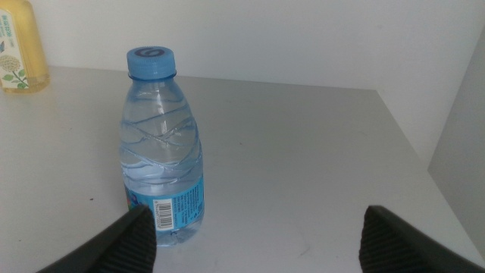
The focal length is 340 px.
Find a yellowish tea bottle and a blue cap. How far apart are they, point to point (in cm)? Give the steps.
Yellowish tea bottle: pixel (24, 70), depth ≈ 53.2 cm
Blue cap: pixel (150, 59), depth ≈ 21.7 cm
Offset in the image plane ≈ 27.9 cm
Depth offset = 53.2 − 21.7 = 31.5 cm
Distance = √(offset in the image plane² + depth offset²) = √(27.9² + 31.5²) = 42.1 cm
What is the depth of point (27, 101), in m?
0.534
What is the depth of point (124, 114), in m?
0.246
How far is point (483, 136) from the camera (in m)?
0.567
